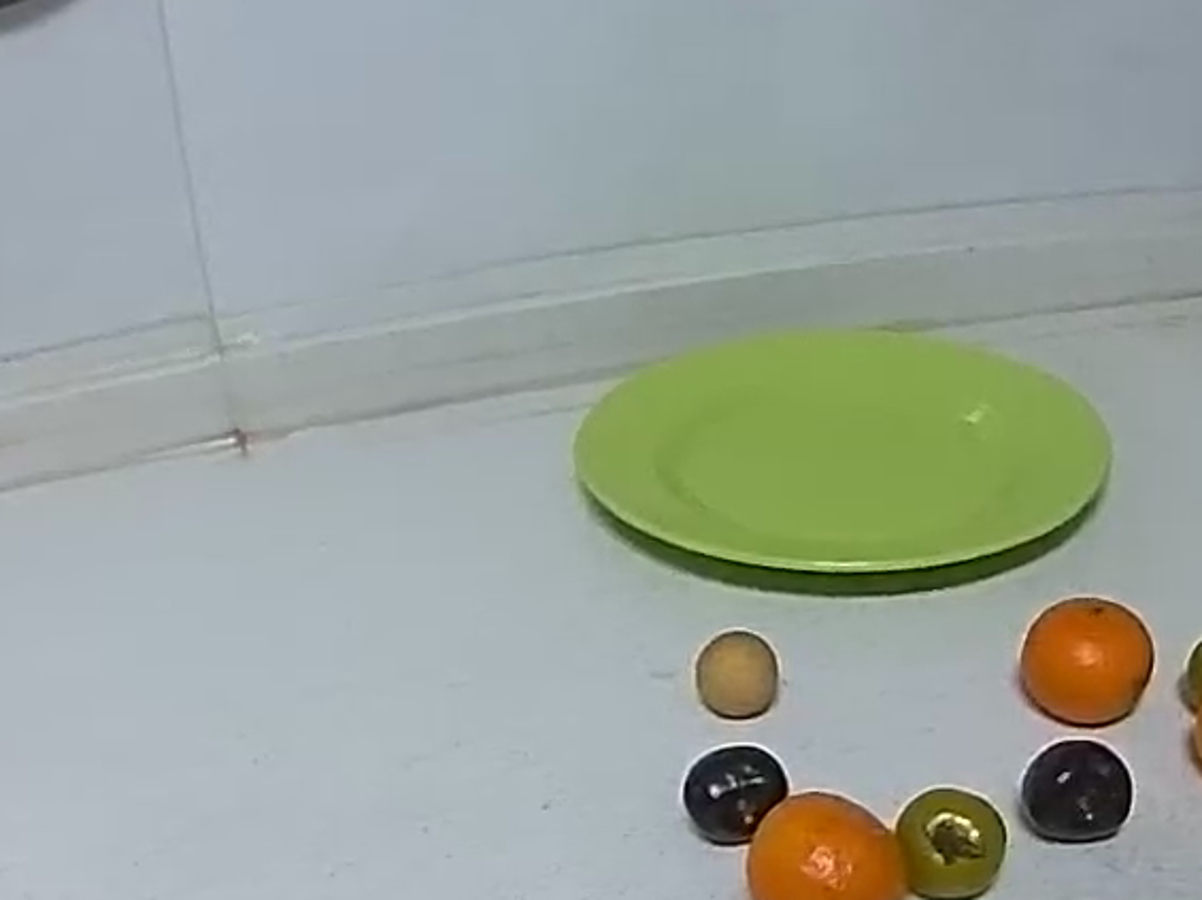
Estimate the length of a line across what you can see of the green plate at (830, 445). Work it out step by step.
Actual size: about 21.4 cm
Edges: (577, 454), (1109, 454)
Size in the image = 1109 - 577 = 532 px
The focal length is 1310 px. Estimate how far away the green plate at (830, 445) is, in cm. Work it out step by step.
Distance from the camera = focal length * actual size / size in the image = 1310 * 21.4 / 532 = 52.7 cm
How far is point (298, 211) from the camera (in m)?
0.580
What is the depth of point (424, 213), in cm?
59.7
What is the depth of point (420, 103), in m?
0.571
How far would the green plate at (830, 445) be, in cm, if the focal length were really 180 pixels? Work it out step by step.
Distance from the camera = focal length * actual size / size in the image = 180 * 21.4 / 532 = 7.2 cm
